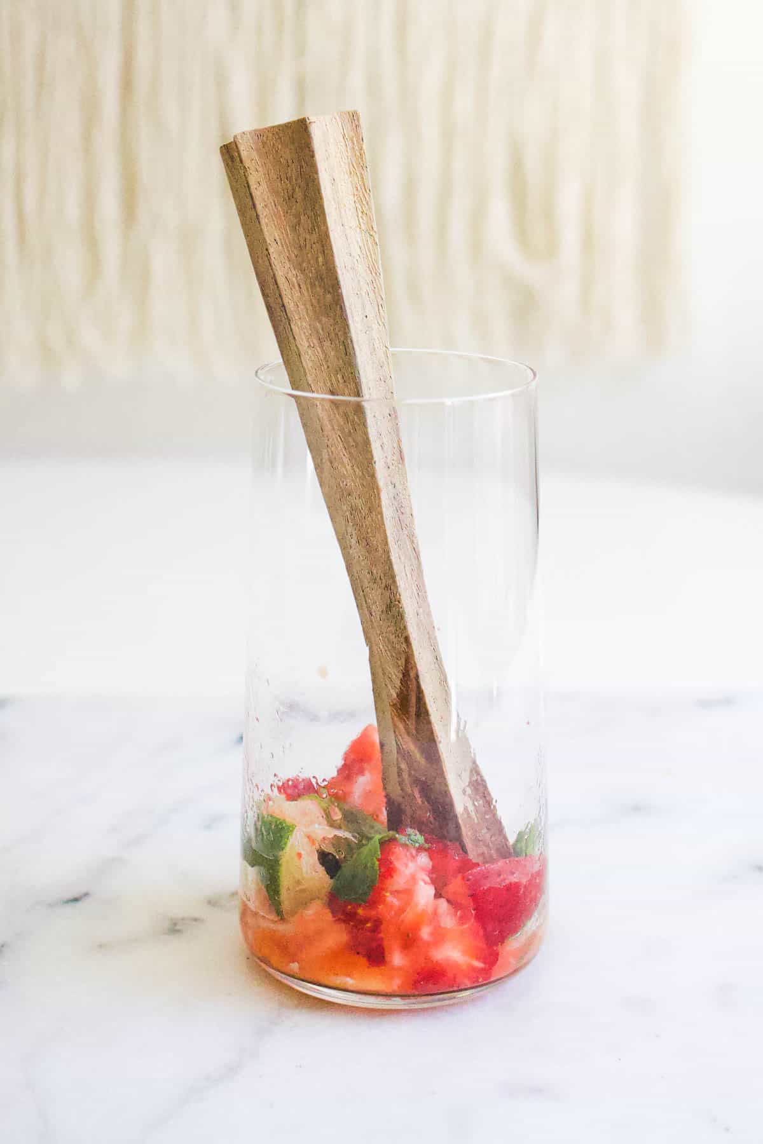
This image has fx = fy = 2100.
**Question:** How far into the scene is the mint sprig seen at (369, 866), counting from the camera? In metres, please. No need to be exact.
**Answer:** 0.50 metres, roughly.

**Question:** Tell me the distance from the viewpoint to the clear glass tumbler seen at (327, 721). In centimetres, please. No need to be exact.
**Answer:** I'd estimate 52 centimetres.

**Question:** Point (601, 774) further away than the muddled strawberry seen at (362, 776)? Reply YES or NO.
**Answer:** YES.

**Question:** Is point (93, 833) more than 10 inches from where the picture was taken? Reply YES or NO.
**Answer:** YES.

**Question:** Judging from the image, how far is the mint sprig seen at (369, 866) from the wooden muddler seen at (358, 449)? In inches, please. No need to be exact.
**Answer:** That's roughly 4 inches.

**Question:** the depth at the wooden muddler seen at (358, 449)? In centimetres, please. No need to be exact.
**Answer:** 49 centimetres, roughly.

